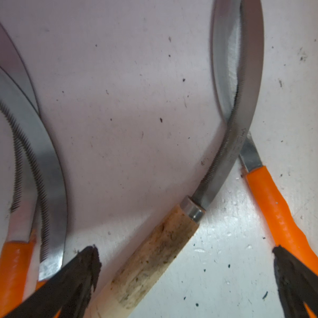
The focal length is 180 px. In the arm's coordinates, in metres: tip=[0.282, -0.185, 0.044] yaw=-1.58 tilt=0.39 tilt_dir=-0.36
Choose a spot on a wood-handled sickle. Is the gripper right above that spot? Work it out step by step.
Wood-handled sickle: at (155, 253)
Going straight down, the gripper lands at: (178, 241)
Offset right in the image ≈ -0.015 m
Offset up in the image ≈ -0.006 m
Image right, in the arm's axes = (cos(yaw), sin(yaw)) = (cos(-1.58), sin(-1.58)) = (-0.009, -1.000)
Image up, in the arm's axes = (-sin(yaw), cos(yaw)) = (1.000, -0.009)
Move = offset right · image right + offset up · image up = -0.015 · (-0.009, -1.000) + (-0.006) · (1.000, -0.009) = (-0.006, 0.015) m
New position = tip + move = (0.282, -0.185) + (-0.006, 0.015) = (0.276, -0.170) m
Length of the move = √((-0.006)² + 0.015²) = 0.016 m
Lined up (within 0.02 m)? 0.016 < 0.02, so yes
